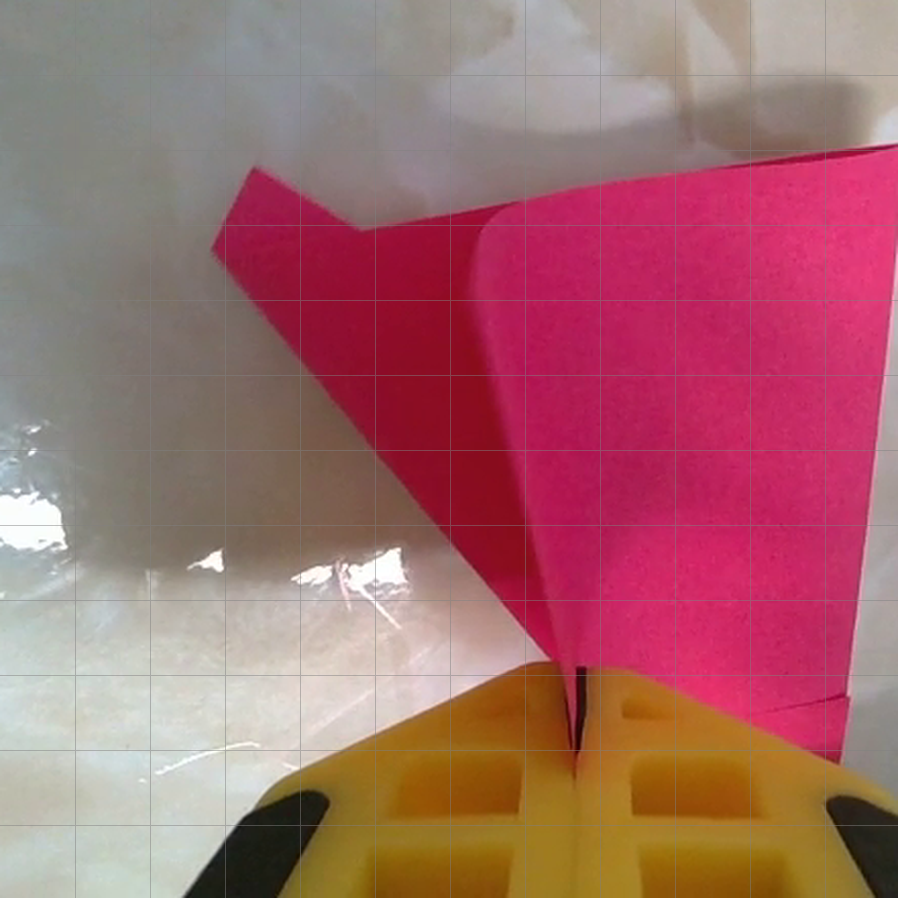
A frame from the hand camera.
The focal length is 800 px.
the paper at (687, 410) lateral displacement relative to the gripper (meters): 0.015 right
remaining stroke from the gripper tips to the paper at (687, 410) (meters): 0.031
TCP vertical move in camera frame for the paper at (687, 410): up
